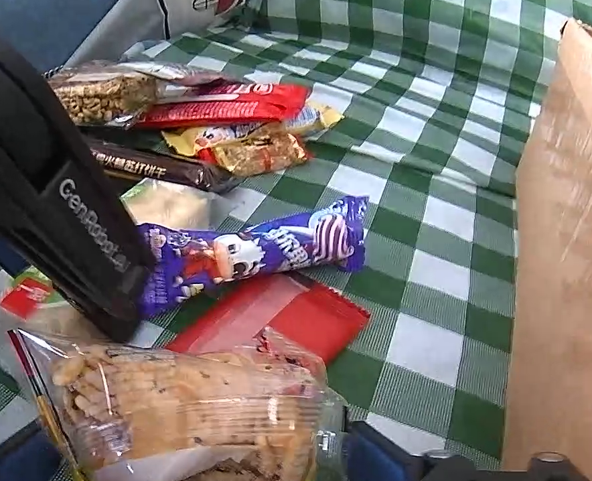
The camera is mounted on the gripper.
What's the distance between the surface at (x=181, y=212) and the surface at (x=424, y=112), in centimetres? approximately 27.2 cm
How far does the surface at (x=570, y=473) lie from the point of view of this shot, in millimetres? approximately 80 mm
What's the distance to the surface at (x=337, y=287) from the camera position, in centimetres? approximately 23.8 cm
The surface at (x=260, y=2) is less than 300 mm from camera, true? no
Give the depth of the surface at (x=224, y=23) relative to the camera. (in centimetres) approximately 53.6 cm
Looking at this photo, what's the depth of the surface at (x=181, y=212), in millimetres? approximately 223 mm
